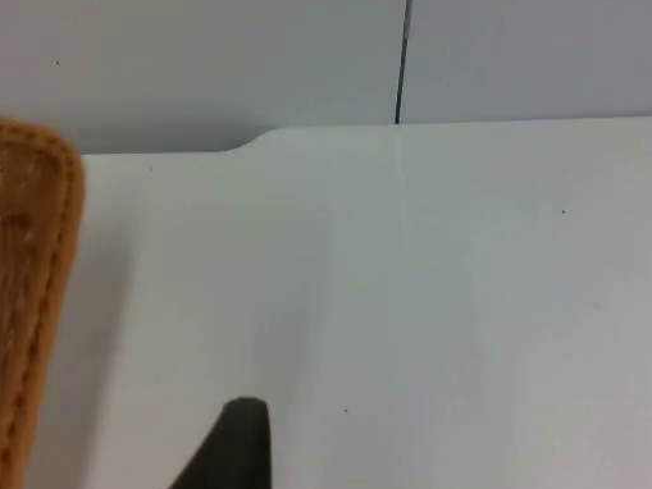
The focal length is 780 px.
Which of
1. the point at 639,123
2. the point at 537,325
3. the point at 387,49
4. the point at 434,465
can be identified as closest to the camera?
the point at 434,465

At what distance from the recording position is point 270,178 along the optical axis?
2.215ft

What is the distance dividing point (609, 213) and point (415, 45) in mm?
209

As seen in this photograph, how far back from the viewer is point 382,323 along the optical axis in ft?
1.90

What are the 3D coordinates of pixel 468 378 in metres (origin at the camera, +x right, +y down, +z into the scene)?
(0.099, 0.094, 0.551)

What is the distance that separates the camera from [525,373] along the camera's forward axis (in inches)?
21.79

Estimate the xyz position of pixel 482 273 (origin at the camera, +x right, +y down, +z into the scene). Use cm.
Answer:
(12.1, 2.2, 60.8)

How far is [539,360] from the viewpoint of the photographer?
1.837 feet

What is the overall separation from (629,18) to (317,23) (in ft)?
0.80

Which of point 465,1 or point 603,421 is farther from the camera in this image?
point 465,1

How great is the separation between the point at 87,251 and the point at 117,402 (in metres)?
0.14

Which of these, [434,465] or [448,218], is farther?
[448,218]

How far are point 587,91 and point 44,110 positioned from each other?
47.7cm

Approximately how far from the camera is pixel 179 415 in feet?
1.75

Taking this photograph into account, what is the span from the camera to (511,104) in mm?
697

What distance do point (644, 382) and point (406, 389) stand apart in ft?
0.54

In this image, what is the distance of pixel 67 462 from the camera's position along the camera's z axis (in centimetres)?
51.3

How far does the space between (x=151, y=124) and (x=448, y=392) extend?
361mm

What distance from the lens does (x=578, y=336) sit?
22.52 inches

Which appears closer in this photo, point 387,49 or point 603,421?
point 603,421

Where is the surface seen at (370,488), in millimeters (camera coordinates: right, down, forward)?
(28, 156, 502)

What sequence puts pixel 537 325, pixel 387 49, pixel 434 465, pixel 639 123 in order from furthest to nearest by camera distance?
pixel 639 123 > pixel 387 49 > pixel 537 325 > pixel 434 465

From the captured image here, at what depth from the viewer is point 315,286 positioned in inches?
23.68
